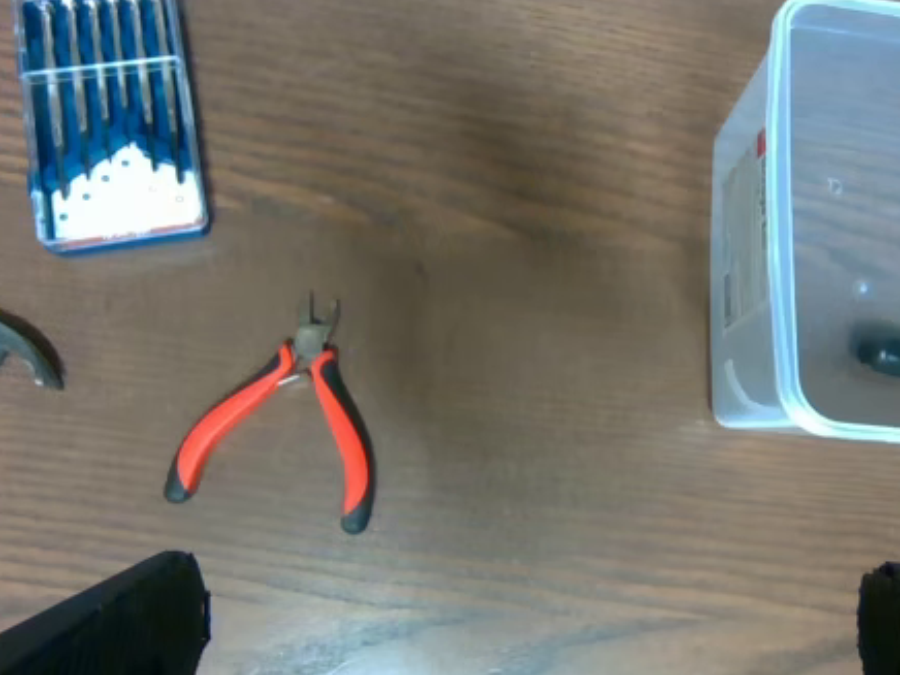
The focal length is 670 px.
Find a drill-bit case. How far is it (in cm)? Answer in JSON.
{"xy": [102, 56], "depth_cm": 32.0}
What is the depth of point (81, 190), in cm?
31.0
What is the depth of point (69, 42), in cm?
32.1
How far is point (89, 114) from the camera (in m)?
0.315
